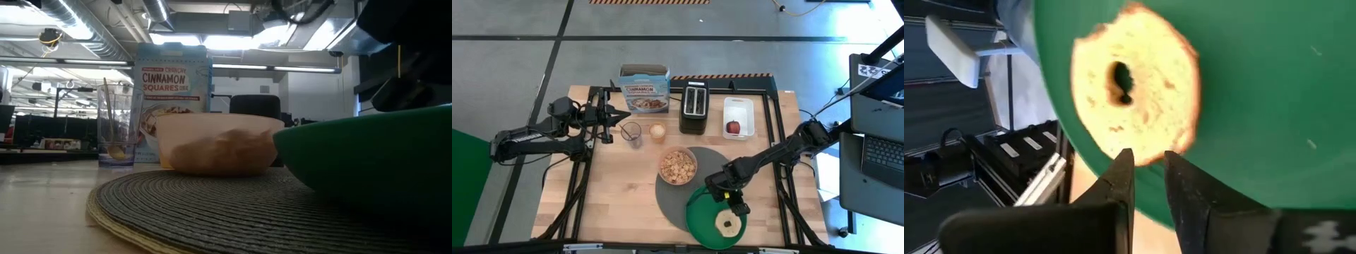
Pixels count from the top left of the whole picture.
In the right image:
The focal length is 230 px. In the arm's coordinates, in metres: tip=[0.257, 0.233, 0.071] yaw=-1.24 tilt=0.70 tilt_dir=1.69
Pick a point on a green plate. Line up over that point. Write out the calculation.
Green plate: pixel (1257, 91)
Spot straight below the gripper: (1201, 140)
Offset right in the image ≈ 0.030 m
Offset up in the image ≈ 0.033 m
Image right, in the arm's axes = (cos(yaw), sin(yaw)) = (cos(-1.24), sin(-1.24)) = (0.325, -0.946)
Image up, in the arm's axes = (-sin(yaw), cos(yaw)) = (0.946, 0.325)
Move = offset right × image right + offset up × image up = 0.030 × (0.325, -0.946) + 0.033 × (0.946, 0.325) = (0.041, -0.018) m
Target = tip + move = (0.257, 0.233) + (0.041, -0.018) = (0.298, 0.215) m
Length of the move = √(0.041² + (-0.018)²) = 0.045 m
Already lined up (within 0.02 m)? 0.045 ≥ 0.02, so no
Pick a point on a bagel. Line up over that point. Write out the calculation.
Bagel: pixel (1133, 95)
Spot straight below the gripper: (1201, 140)
Offset right in the image ≈ -0.029 m
Offset up in the image ≈ 0.030 m
Image right, in the arm's axes = (cos(yaw), sin(yaw)) = (cos(-1.24), sin(-1.24)) = (0.325, -0.946)
Image up, in the arm's axes = (-sin(yaw), cos(yaw)) = (0.946, 0.325)
Move = offset right × image right + offset up × image up = -0.029 × (0.325, -0.946) + 0.030 × (0.946, 0.325) = (0.019, 0.037) m
Target = tip + move = (0.257, 0.233) + (0.019, 0.037) = (0.276, 0.270) m
Length of the move = √(0.019² + 0.037²) = 0.042 m
Already lined up (within 0.02 m)? 0.042 ≥ 0.02, so no
